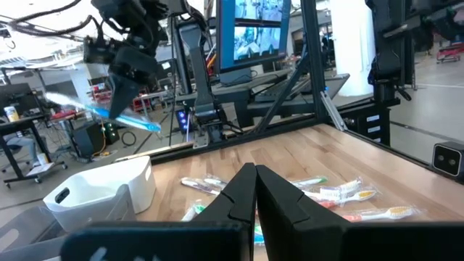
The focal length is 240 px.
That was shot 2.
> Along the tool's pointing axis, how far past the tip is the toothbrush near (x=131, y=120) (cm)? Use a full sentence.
The axial distance from the jaws to the toothbrush near (x=131, y=120) is 30.2 centimeters.
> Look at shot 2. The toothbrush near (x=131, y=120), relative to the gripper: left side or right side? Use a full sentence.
Relative to the gripper, the toothbrush near (x=131, y=120) is on the left.
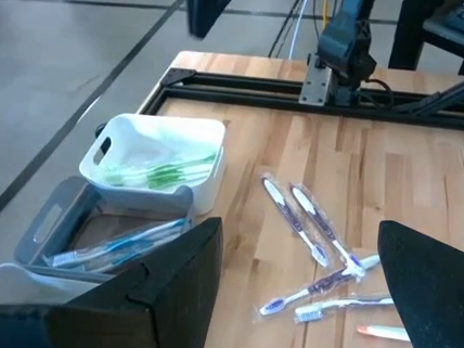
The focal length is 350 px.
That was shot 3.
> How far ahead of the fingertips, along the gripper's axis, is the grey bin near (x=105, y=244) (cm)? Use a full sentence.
Counting only the direction the gripper points, the grey bin near (x=105, y=244) is ahead of the jaw tips by 31.7 centimeters.
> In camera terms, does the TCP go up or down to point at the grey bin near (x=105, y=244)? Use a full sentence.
In the camera picture, the vertical way to aim at the grey bin near (x=105, y=244) is down.
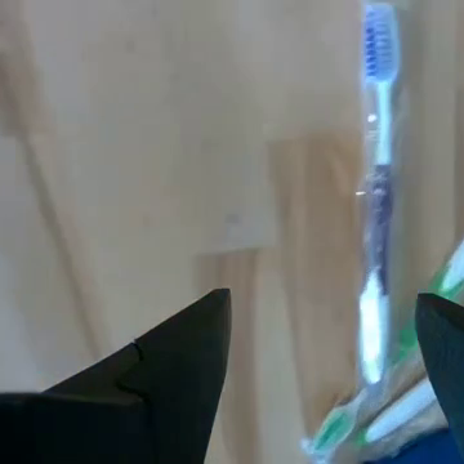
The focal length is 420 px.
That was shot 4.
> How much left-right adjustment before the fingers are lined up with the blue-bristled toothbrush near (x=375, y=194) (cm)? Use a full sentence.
The lateral offset of the blue-bristled toothbrush near (x=375, y=194) from the gripper fingertips is 3.1 centimeters right.
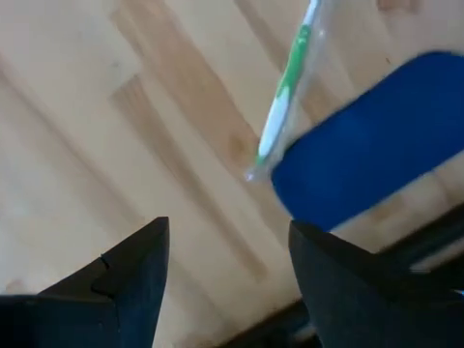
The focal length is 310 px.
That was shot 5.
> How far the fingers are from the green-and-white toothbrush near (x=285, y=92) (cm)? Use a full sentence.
The green-and-white toothbrush near (x=285, y=92) sits 19.5 centimeters from the gripper's fingertips.
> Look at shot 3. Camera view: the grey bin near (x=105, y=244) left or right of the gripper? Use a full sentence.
Relative to my fingers, the grey bin near (x=105, y=244) is on my left.
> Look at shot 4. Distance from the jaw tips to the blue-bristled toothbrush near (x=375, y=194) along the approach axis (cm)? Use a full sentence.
Looking down the gripper's axis, the fingertips are behind the blue-bristled toothbrush near (x=375, y=194) by 9.5 centimeters.
